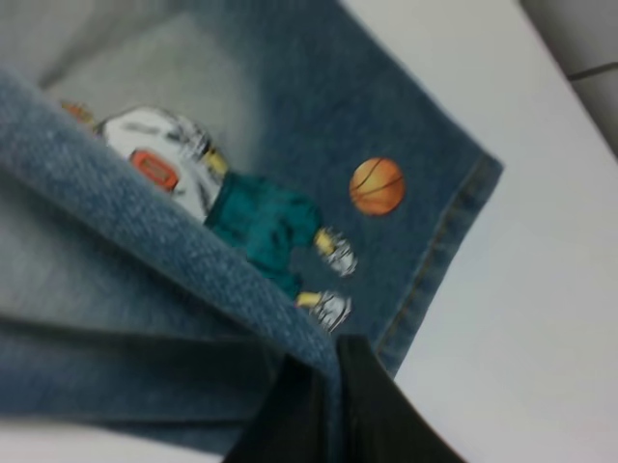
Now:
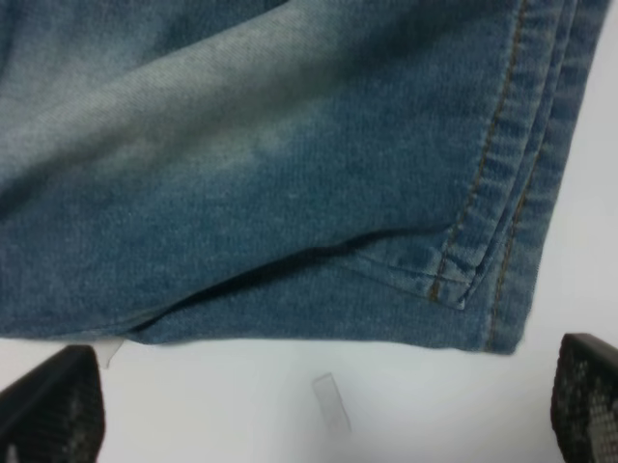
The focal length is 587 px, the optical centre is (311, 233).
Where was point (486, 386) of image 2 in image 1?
out of view
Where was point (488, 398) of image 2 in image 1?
out of view
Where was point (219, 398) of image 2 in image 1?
out of view
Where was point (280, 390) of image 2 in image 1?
out of view
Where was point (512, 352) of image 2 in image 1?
out of view
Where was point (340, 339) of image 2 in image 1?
[189, 446]
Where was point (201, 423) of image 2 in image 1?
out of view
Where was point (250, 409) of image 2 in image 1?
out of view
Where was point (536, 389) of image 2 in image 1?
out of view
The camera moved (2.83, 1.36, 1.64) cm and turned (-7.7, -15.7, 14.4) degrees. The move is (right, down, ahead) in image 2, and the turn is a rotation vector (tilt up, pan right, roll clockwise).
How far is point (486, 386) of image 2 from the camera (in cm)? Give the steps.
In image 1: out of view, so can't triangulate
Depth ≈ 28.2 cm
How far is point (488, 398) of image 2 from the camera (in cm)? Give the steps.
In image 1: out of view, so can't triangulate
Depth ≈ 28.3 cm
